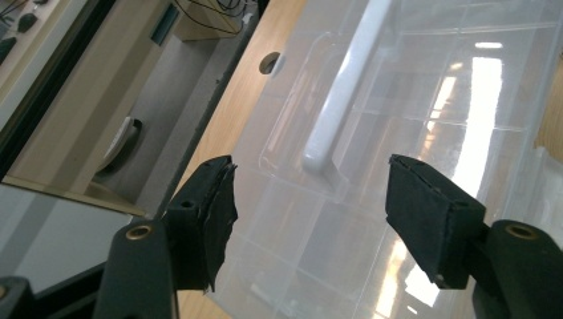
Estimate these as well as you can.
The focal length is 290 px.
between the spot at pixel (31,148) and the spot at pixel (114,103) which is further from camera spot at pixel (114,103)
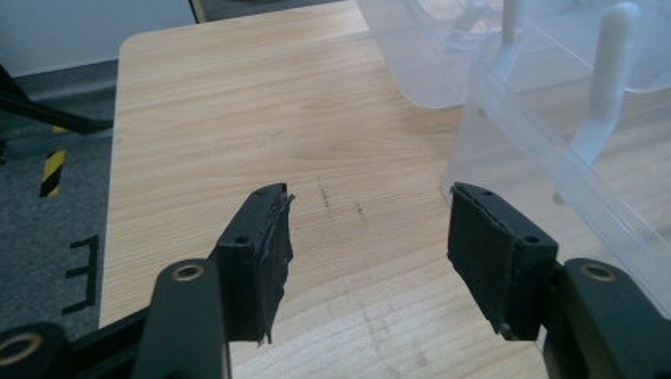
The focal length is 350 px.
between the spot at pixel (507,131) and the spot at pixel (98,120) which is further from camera spot at pixel (98,120)
